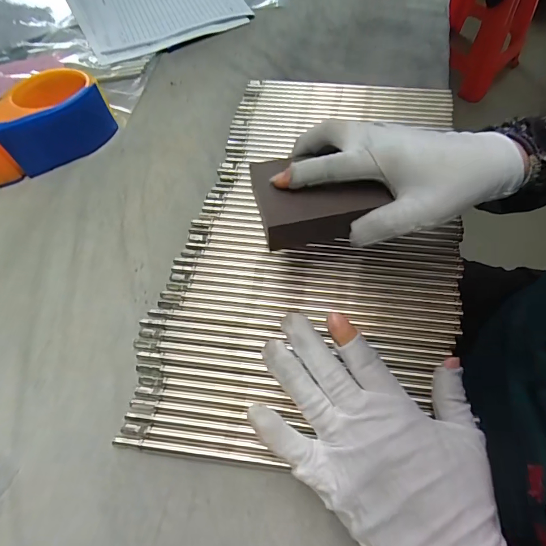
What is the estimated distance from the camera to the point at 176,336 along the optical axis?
30.6cm

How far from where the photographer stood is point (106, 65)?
18.76 inches

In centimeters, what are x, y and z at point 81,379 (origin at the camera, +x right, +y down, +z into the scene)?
(-13.8, 7.5, 30.3)

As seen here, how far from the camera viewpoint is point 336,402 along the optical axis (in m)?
0.24

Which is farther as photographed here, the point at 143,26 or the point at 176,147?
the point at 143,26

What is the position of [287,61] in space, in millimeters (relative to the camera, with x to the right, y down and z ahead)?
(19, -266, 443)

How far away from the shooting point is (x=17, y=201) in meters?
0.39

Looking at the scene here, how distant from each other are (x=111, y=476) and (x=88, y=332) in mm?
103

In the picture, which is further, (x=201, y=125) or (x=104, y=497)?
(x=201, y=125)

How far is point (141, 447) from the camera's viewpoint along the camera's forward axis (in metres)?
0.28

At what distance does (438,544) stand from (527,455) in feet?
0.26

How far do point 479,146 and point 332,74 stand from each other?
0.28 meters

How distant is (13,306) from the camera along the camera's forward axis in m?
0.34

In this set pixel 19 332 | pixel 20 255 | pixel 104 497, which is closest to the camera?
pixel 104 497

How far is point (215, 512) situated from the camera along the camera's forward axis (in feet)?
0.85

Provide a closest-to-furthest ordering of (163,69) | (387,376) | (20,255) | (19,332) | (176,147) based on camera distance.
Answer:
(387,376)
(19,332)
(20,255)
(176,147)
(163,69)

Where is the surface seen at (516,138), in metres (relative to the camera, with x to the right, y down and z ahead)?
(0.166, -0.091, 0.233)

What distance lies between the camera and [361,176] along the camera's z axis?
23.3 centimetres

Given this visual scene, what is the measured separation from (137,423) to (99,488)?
0.04 meters

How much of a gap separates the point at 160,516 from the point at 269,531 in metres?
0.07

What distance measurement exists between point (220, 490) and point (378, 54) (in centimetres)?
47.7

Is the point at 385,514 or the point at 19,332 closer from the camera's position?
the point at 385,514

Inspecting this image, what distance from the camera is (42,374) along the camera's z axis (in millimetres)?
306
